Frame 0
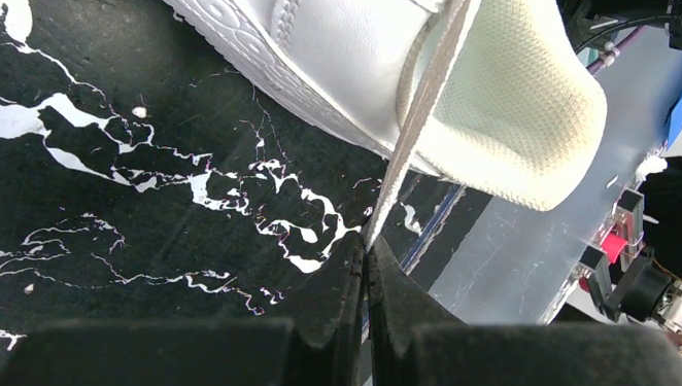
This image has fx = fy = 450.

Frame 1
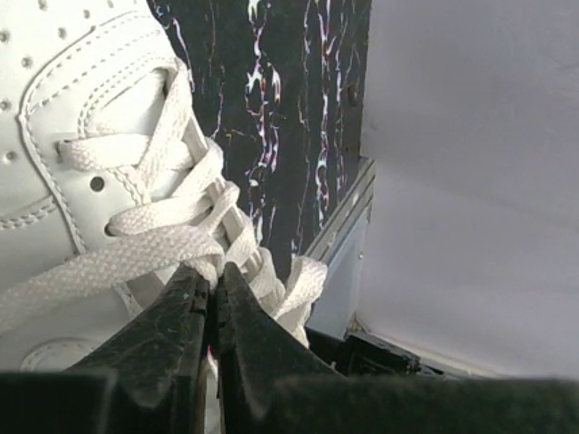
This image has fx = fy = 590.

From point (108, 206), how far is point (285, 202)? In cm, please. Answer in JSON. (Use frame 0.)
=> {"estimate_cm": 7.8}
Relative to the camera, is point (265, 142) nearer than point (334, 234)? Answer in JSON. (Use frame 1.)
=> {"estimate": true}
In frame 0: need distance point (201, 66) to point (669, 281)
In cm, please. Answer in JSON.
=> {"estimate_cm": 92.5}
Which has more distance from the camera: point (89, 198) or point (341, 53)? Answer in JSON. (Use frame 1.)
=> {"estimate": "point (341, 53)"}
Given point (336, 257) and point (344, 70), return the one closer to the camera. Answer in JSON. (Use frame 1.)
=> {"estimate": "point (344, 70)"}
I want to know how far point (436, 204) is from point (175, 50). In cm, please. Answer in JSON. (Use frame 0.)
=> {"estimate_cm": 21.0}
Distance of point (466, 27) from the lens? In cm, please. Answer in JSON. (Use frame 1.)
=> {"estimate_cm": 57.8}
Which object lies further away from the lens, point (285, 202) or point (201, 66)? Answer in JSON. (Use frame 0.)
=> {"estimate": "point (285, 202)"}
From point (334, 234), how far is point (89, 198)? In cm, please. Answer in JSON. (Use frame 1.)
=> {"estimate_cm": 51.3}
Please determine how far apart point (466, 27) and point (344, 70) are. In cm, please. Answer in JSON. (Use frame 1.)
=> {"estimate_cm": 13.2}
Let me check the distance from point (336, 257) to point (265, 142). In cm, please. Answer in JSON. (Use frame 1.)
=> {"estimate_cm": 28.5}
